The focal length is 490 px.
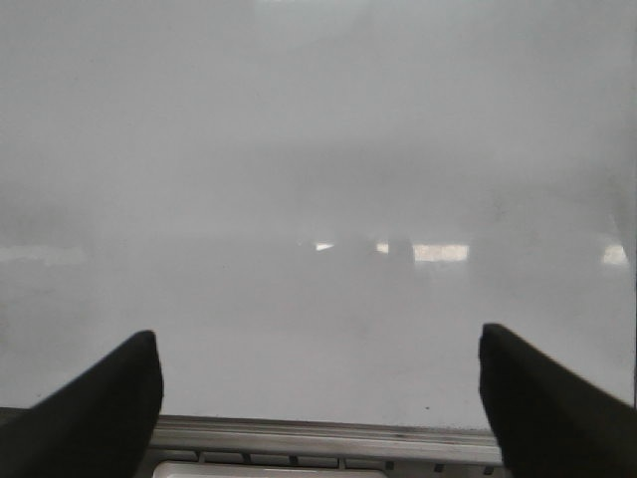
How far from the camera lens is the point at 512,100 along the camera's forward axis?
274mm

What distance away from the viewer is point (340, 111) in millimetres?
282

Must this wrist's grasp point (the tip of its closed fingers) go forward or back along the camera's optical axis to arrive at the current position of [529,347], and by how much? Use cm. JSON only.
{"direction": "back", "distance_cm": 2.0}

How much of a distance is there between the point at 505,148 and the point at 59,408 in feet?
0.836

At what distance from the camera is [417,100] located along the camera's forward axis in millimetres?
278

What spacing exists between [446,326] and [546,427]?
0.201 metres

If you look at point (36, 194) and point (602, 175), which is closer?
point (602, 175)

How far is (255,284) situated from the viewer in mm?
291

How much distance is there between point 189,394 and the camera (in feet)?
0.974

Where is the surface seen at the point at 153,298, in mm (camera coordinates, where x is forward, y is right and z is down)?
(296, -102, 42)

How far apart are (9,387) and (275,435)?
16.9 cm

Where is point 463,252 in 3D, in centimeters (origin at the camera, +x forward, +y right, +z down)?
(28.1, 8.1, 1.4)

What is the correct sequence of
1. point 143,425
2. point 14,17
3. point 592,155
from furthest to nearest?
point 14,17, point 592,155, point 143,425

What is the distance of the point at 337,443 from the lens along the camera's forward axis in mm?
287

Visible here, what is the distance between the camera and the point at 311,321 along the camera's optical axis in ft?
0.949

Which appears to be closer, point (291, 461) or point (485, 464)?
point (485, 464)

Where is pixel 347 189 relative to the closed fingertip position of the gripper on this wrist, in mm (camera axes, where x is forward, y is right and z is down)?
(167, 14, -55)

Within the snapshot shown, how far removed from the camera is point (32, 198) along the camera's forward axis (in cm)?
29.9

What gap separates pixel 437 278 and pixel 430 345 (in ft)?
0.129

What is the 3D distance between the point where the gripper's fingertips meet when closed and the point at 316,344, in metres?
0.176

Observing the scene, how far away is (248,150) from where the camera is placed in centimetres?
28.7

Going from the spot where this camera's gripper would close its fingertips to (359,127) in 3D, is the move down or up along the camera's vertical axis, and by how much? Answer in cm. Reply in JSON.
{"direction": "up", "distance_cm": 9.0}

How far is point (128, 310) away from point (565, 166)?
26.8 centimetres

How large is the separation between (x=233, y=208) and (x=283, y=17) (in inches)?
4.47

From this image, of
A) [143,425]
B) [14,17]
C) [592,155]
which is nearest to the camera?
[143,425]

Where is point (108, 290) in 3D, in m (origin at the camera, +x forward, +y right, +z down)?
(0.298, -0.130, 0.037)
